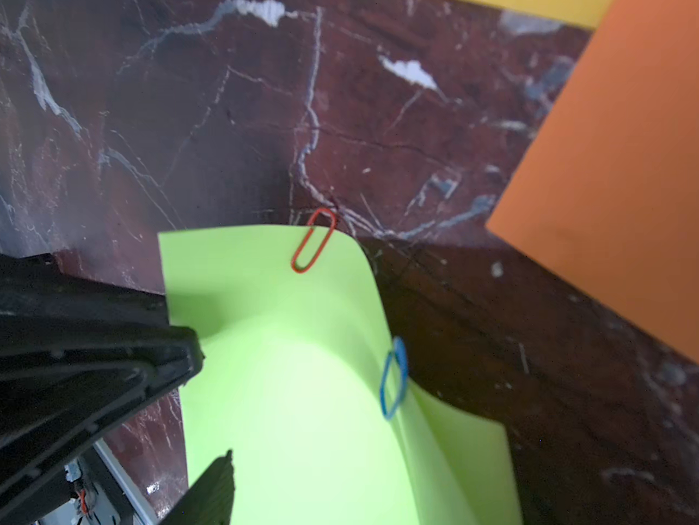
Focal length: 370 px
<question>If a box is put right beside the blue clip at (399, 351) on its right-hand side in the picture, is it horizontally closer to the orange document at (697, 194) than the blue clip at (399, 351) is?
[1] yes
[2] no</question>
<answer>1</answer>
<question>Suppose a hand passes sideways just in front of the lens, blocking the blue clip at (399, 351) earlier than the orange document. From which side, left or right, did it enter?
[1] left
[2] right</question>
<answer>1</answer>
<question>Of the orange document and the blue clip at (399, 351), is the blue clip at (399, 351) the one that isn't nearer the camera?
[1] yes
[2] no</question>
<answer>1</answer>
